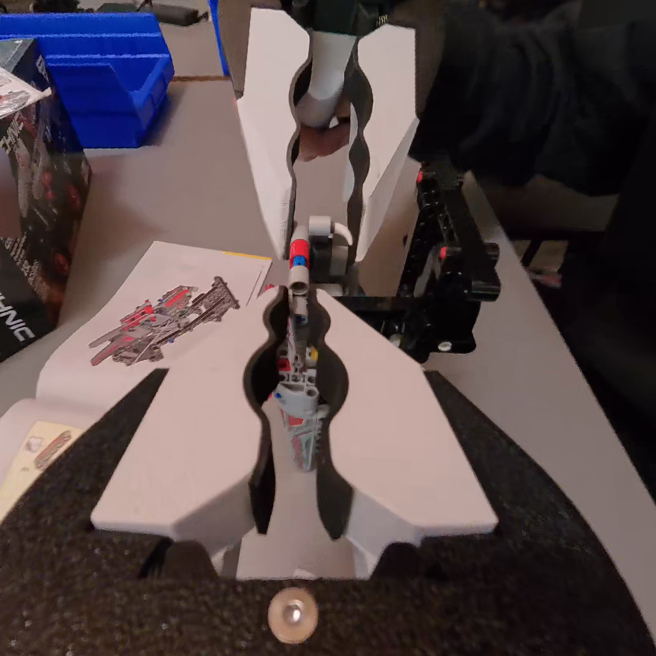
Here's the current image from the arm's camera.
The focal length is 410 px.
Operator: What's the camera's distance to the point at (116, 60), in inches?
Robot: 24.0 inches
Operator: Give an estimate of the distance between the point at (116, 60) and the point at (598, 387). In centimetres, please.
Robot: 75.6 centimetres
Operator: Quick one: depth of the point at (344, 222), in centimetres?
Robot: 44.6 centimetres
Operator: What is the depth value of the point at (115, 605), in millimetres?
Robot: 48 millimetres
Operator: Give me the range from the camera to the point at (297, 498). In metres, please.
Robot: 0.250 metres
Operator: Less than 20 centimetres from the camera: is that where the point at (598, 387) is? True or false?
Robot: false
